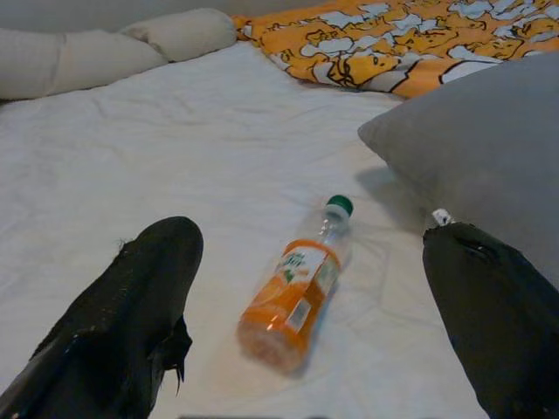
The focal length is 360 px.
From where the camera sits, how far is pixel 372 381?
0.848 ft

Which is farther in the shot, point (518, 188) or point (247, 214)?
point (247, 214)

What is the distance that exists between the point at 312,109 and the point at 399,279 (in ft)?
1.300

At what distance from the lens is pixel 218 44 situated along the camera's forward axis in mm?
1002

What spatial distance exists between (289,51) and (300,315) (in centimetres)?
75.7

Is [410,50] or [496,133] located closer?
[496,133]

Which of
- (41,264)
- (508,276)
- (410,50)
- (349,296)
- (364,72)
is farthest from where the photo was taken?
(410,50)

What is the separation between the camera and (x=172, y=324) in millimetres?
79

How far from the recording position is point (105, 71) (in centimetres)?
88.8

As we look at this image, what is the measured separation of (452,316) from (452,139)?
0.838 feet

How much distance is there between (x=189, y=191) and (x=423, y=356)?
0.336m

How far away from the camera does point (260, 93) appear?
72.4 centimetres

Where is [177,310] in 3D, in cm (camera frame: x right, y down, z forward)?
(-2.5, 2.3, 8.2)

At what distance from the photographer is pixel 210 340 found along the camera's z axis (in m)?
0.298

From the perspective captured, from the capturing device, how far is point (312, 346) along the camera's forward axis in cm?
28.5

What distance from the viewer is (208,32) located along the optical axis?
0.984 meters

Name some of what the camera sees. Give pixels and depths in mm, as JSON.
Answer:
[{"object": "plastic bottle", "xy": [297, 289], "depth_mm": 273}]

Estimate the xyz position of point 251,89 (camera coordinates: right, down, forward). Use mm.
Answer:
(-67, -254, 747)
